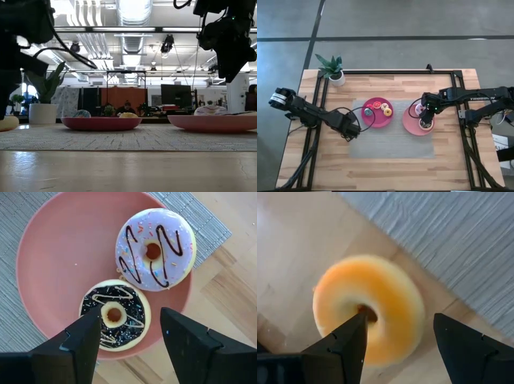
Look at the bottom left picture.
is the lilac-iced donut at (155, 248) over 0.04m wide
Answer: yes
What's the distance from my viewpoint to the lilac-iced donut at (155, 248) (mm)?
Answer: About 165mm.
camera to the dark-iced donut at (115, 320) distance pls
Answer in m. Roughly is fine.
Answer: Approximately 0.18m.
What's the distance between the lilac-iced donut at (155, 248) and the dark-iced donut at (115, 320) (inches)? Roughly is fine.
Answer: My estimate is 3in.
